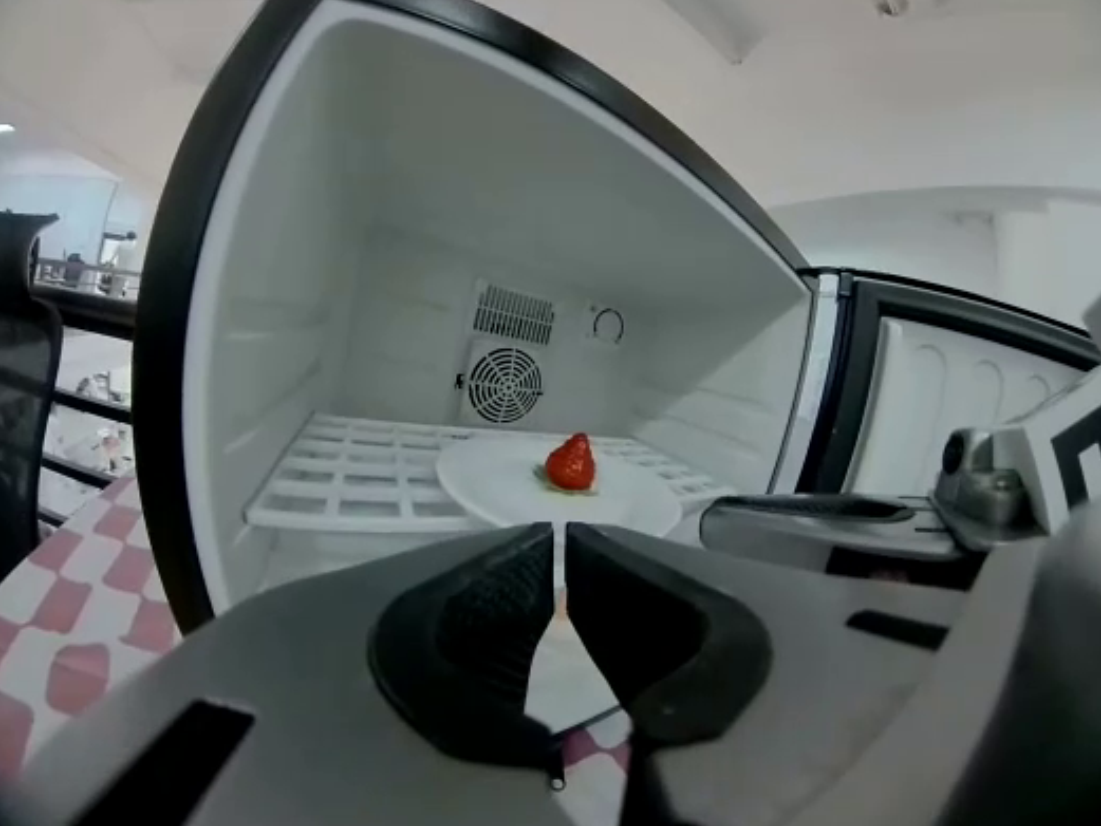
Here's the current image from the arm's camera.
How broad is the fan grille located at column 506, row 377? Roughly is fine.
78 millimeters
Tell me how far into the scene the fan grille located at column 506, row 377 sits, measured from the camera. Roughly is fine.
318 millimeters
